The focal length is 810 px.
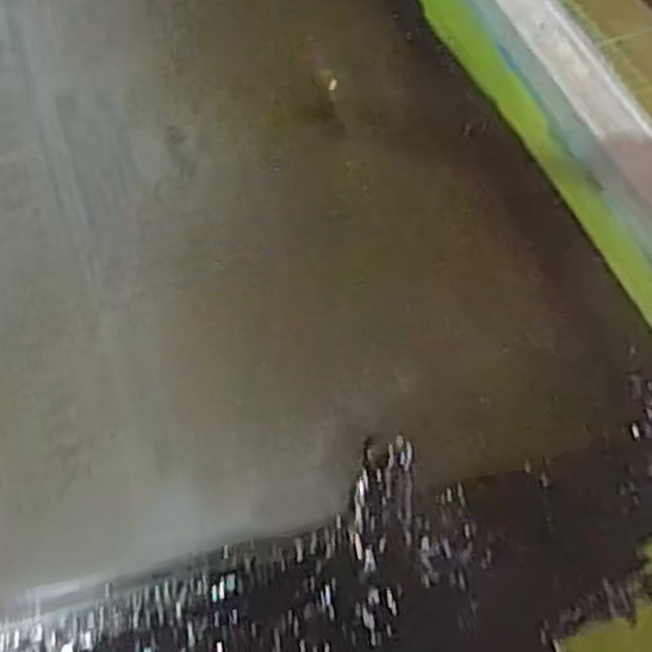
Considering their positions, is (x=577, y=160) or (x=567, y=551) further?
(x=577, y=160)

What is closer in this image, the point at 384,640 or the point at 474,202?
the point at 384,640

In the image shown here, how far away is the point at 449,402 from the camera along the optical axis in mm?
412

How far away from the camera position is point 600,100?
0.48 m

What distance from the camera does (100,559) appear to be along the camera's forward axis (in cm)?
36.8

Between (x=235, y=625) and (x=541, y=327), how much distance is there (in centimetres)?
20.7

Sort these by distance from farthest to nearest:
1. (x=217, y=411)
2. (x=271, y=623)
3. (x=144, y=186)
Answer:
(x=144, y=186)
(x=217, y=411)
(x=271, y=623)

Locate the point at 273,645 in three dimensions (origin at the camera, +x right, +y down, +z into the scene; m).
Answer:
(-0.022, 0.128, 0.359)

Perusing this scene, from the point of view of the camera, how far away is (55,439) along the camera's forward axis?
0.39m

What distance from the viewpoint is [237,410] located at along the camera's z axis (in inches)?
15.94

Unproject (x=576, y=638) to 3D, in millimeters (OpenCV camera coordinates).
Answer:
(105, 128, 376)

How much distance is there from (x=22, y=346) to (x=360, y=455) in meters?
0.17

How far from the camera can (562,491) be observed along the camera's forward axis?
401mm

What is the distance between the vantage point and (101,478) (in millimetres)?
384

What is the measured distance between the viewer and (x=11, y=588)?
357mm

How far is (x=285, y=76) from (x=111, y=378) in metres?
0.21

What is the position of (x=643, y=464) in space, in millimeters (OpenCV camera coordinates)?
(151, 63, 413)

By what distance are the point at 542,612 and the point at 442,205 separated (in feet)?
0.68

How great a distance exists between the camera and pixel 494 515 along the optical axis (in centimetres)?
39.2

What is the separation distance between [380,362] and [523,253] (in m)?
0.11

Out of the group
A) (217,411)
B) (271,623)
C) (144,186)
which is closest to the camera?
(271,623)

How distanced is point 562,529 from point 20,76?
386mm

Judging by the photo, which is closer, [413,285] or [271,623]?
[271,623]
